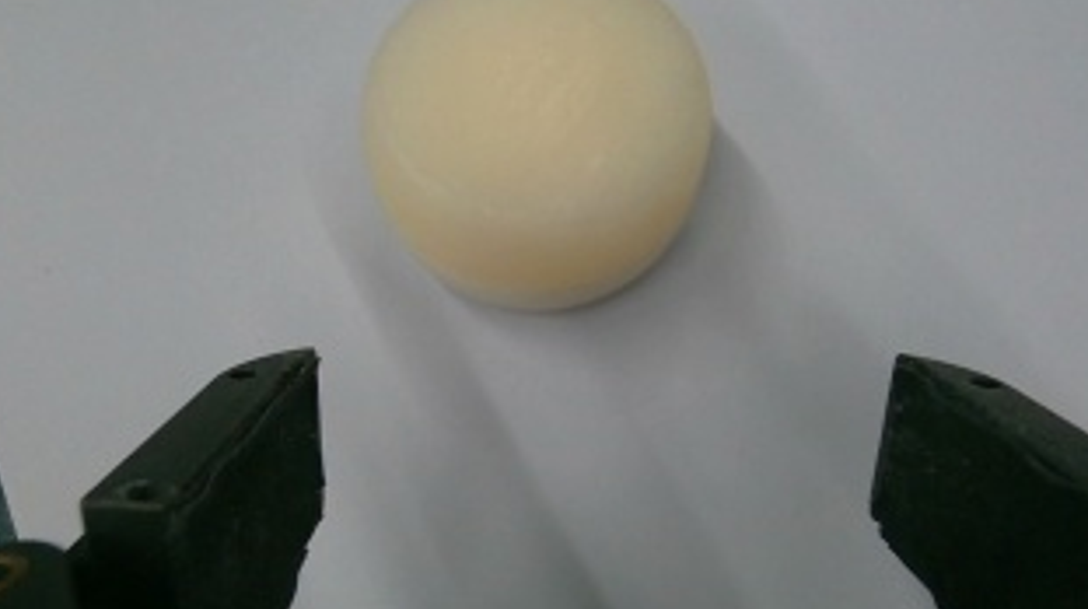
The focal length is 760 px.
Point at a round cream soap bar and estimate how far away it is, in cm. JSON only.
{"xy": [537, 127], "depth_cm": 12.7}
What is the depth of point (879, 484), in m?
0.10
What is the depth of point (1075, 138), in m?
0.16
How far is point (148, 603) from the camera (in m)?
0.06
